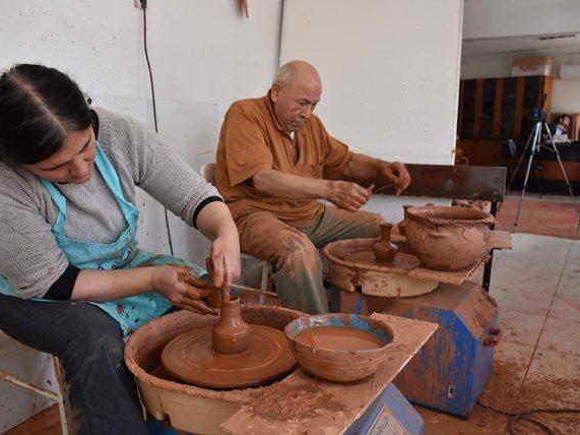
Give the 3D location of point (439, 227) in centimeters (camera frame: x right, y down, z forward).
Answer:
(54, 3, 183)

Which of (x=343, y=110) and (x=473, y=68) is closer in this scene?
(x=343, y=110)

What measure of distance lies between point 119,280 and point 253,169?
103 centimetres

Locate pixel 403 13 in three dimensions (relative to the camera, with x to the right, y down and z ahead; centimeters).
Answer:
(69, -124, 306)

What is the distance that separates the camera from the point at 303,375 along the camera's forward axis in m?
1.07

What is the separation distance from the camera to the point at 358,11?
3.18 m

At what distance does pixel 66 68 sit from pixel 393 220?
2.04 metres

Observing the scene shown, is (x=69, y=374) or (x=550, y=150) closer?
(x=69, y=374)

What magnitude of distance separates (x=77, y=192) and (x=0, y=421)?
3.57 ft

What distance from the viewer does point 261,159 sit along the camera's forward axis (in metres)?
2.22

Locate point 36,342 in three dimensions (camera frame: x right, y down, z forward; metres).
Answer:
(-0.66, 0.32, 1.28)

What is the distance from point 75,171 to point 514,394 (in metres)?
1.94

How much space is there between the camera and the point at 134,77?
2.31 meters

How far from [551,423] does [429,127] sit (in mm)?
1742

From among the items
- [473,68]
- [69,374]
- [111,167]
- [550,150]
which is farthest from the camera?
[473,68]

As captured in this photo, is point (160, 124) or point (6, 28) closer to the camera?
point (6, 28)

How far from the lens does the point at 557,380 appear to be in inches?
89.2

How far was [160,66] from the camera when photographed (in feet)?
8.05

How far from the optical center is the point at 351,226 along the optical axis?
101 inches

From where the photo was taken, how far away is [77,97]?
117cm

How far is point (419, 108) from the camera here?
306 centimetres

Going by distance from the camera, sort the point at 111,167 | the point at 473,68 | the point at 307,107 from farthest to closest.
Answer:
1. the point at 473,68
2. the point at 307,107
3. the point at 111,167

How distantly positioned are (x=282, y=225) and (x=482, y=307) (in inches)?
35.0
